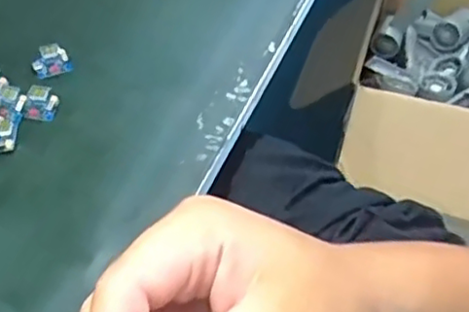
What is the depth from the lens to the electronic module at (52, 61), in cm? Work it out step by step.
Edges: (31, 68), (68, 56)
True size across the line of sight ~ 3.3 cm
Size in the image = sqrt((68 - 31)**2 + (68 - 56)**2) = 39 px
Focal length ~ 650 px
Depth = focal length * true size / size in the image = 650 * 3.3 / 39 = 55.0 cm
